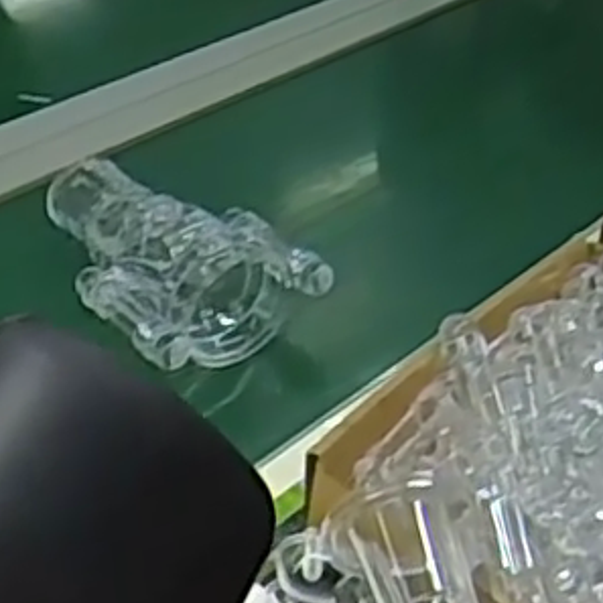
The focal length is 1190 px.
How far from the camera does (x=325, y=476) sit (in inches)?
22.58

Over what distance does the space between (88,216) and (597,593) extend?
0.400 m

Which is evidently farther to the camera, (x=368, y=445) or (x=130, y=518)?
(x=368, y=445)

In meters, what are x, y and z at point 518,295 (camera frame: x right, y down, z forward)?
(0.131, -0.004, 0.720)

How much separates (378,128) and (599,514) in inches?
25.85

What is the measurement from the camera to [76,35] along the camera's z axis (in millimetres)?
1697

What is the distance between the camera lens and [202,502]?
0.180m

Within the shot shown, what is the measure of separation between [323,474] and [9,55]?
127.9 cm

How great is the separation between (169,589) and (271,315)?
56.6 cm

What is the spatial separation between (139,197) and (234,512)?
585mm

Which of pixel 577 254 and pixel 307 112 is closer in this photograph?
pixel 577 254

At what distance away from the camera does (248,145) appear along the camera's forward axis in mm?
1163

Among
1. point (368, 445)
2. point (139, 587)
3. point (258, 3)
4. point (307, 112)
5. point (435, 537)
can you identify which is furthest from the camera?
point (258, 3)

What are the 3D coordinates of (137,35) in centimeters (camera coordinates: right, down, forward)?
(-23.7, -38.3, 169.6)

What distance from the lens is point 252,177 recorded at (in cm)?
115.8

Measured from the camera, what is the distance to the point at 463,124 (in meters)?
1.096

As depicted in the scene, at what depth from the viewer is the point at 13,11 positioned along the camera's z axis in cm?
167.9

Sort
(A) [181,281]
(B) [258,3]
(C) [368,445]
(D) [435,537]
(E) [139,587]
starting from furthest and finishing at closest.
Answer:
(B) [258,3], (A) [181,281], (C) [368,445], (D) [435,537], (E) [139,587]

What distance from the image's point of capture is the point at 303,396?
0.752m

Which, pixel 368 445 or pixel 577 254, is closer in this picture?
pixel 368 445

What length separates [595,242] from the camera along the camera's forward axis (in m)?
0.751

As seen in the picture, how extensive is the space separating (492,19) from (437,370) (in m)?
0.655

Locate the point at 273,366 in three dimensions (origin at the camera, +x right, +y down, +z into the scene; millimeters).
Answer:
(-18, 40, 749)
